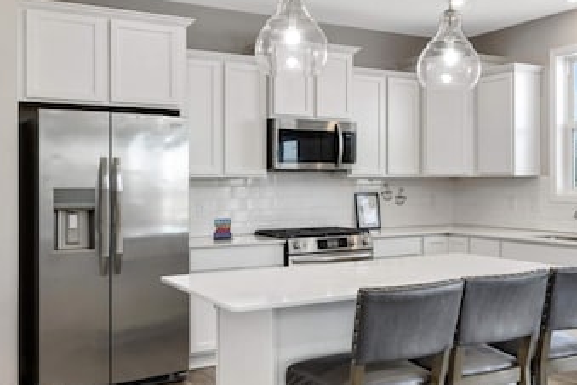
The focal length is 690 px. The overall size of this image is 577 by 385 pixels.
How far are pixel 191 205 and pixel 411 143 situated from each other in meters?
2.07

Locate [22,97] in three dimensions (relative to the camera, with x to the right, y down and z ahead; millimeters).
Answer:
(-1626, -586, 4468)

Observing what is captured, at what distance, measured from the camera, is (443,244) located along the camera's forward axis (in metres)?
5.94

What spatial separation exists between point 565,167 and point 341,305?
349cm

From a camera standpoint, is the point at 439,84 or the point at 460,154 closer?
the point at 439,84

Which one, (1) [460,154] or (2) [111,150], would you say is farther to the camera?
(1) [460,154]

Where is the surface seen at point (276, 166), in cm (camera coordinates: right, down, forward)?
(-8, -21, 544)

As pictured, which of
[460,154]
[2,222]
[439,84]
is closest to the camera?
[439,84]

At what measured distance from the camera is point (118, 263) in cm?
451

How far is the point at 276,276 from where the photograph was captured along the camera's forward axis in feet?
10.4

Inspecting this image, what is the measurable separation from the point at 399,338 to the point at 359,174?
3602 millimetres

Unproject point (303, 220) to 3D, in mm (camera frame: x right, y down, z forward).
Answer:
(142, 244, 6007)

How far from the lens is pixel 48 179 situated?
4.33 meters

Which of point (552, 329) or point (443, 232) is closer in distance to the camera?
point (552, 329)

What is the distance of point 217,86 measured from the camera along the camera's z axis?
5.29 m

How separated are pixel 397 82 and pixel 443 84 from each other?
9.19 ft

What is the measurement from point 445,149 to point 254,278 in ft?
11.4

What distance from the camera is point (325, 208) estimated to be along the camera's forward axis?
6116mm

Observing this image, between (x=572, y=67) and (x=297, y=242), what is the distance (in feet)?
9.02

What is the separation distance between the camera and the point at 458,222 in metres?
6.73

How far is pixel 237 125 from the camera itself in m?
5.39

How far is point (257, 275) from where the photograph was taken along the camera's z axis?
3224 millimetres

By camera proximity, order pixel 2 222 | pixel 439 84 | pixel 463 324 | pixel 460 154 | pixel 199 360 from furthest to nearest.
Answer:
pixel 460 154
pixel 199 360
pixel 2 222
pixel 439 84
pixel 463 324
